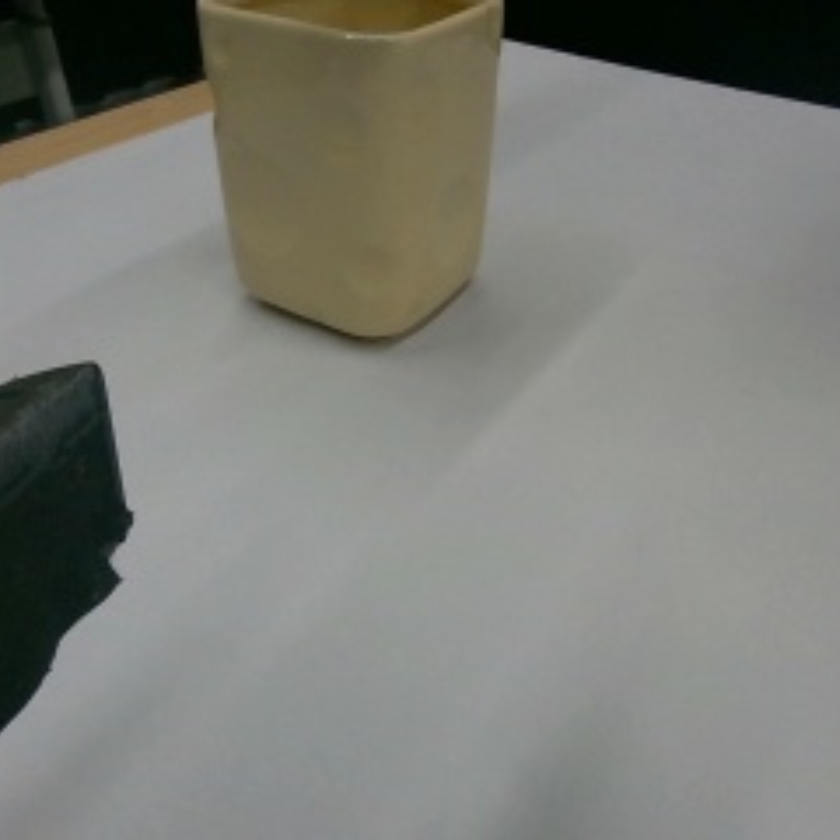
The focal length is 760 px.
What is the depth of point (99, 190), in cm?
38.5
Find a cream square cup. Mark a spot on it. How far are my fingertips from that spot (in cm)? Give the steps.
Where the fingertips would meet: pixel (510, 463), depth ≈ 11.2 cm
Cream square cup: pixel (351, 78), depth ≈ 22.3 cm
Forward = object depth - fingertip depth = 22.3 - 11.2 = 11.1 cm
Right of the fingertips ≈ -3.6 cm
Down from the fingertips ≈ -10.7 cm
Total distance = √(forward² + right² + down²) = √(11.1² + (-3.6)² + (-10.7)²) = 15.8 cm
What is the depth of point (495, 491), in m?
0.231
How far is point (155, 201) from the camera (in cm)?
37.8
